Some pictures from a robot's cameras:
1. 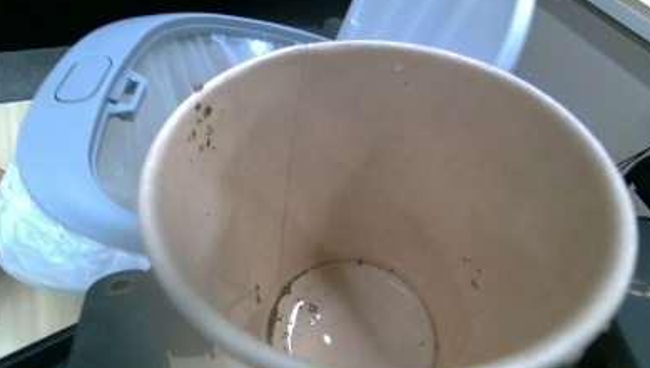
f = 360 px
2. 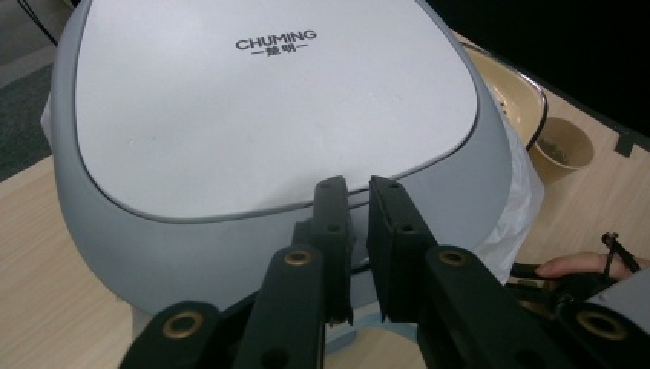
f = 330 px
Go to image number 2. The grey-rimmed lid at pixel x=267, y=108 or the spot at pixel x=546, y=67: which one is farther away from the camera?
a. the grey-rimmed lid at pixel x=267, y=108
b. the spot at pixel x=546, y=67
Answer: b. the spot at pixel x=546, y=67
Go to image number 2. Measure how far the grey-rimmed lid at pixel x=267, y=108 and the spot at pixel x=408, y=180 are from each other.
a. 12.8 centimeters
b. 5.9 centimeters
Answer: b. 5.9 centimeters
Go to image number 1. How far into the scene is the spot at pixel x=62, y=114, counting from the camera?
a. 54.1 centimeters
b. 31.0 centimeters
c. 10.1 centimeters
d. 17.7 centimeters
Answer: d. 17.7 centimeters
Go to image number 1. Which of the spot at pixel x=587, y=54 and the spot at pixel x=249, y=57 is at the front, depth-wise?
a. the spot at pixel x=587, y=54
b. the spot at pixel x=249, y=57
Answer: b. the spot at pixel x=249, y=57
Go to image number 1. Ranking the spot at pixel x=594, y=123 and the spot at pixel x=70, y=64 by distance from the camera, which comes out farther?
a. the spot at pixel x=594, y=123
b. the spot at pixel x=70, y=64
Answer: a. the spot at pixel x=594, y=123
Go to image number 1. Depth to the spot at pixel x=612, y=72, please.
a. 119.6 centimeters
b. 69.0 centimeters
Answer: a. 119.6 centimeters
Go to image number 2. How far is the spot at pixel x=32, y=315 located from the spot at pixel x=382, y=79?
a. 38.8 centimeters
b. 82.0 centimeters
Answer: a. 38.8 centimeters
